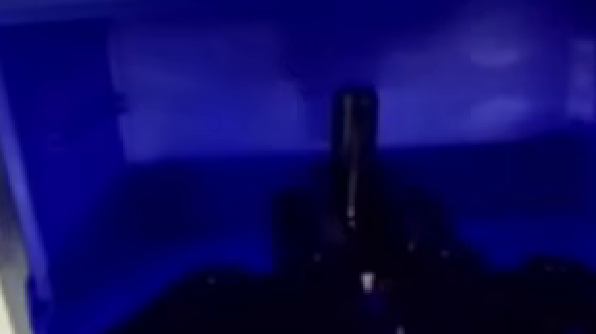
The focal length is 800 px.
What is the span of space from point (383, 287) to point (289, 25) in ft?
0.263

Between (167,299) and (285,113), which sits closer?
(167,299)

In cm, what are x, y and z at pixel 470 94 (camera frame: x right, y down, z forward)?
(4.7, -1.9, 21.3)

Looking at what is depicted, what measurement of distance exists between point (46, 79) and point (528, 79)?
127mm

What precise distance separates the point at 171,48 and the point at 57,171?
0.144 feet

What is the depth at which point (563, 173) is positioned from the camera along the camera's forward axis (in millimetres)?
222

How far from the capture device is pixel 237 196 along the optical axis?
22.4 centimetres

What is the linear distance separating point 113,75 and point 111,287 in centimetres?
5.7

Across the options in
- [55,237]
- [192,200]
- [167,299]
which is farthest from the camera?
[192,200]

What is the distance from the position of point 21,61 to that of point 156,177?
0.058m

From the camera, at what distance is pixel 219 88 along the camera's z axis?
21.2cm

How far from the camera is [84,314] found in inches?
7.82

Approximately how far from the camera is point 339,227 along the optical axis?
152 millimetres

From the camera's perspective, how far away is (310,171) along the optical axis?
0.731 feet

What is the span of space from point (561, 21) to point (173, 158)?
11.4 centimetres

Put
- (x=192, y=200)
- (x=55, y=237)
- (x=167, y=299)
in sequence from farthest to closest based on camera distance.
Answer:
(x=192, y=200) → (x=55, y=237) → (x=167, y=299)

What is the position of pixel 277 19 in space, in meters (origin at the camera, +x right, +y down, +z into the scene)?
(-0.005, -0.038, 0.203)

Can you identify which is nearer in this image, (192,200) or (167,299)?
(167,299)

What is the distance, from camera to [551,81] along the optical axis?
21.2 centimetres

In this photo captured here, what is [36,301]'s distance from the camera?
0.670 feet

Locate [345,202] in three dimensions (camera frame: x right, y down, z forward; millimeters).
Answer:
(10, 7, 164)

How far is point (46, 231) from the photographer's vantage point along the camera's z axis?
0.655 ft

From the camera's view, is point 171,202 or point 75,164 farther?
point 171,202
